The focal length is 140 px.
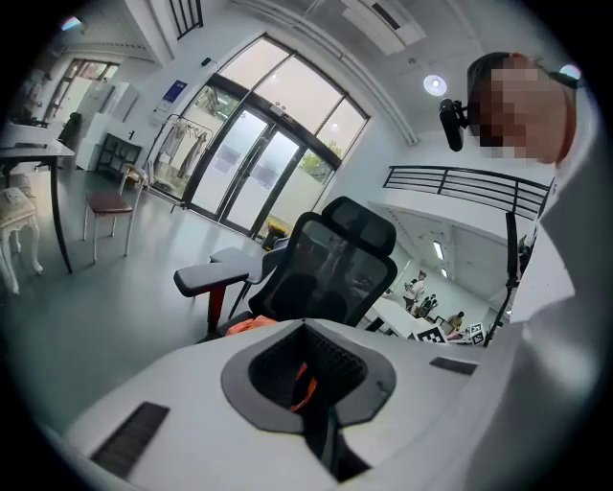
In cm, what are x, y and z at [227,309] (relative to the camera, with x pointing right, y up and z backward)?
(-71.0, -57.8, -115.1)

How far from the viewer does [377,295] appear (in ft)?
1.948

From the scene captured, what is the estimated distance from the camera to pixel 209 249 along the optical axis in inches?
69.48

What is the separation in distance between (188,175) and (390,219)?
5348mm

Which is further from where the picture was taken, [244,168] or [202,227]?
[244,168]

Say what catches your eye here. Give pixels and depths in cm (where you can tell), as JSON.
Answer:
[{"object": "chair", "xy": [326, 264], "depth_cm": 64.2}, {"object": "orange bag", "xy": [252, 326]}]

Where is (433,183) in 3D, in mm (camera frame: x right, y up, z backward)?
(2826, 1373, -2460)

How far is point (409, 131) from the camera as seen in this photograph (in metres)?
2.917

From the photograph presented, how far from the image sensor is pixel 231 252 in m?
1.123

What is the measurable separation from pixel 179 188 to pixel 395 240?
3455 millimetres

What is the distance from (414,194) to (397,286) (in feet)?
16.974

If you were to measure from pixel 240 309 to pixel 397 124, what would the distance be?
17.461 feet

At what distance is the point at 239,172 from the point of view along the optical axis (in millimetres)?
2610

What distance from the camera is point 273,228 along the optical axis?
3016 millimetres

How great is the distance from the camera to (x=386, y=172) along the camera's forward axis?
355.3 centimetres

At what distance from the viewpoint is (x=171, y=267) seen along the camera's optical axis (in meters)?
1.083

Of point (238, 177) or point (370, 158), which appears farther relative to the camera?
point (370, 158)

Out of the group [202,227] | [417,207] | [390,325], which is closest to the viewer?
[390,325]
